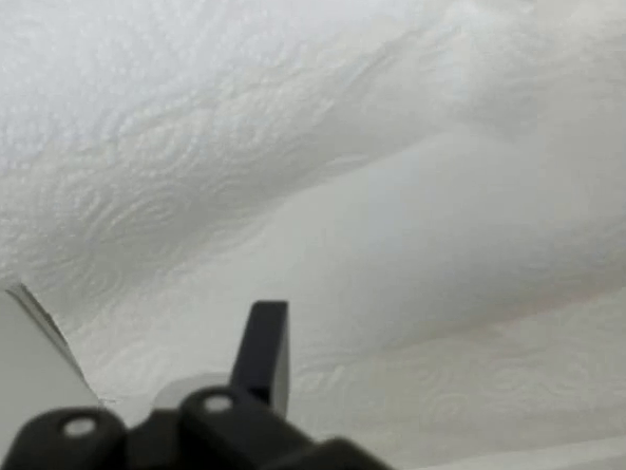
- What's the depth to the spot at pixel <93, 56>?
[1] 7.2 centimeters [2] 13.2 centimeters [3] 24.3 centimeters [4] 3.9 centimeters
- 3
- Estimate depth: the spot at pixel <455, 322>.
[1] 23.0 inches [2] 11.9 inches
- 2
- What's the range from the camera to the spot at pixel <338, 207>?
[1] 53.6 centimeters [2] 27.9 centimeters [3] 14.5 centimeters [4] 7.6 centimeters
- 2
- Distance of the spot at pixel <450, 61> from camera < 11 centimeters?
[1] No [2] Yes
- 1
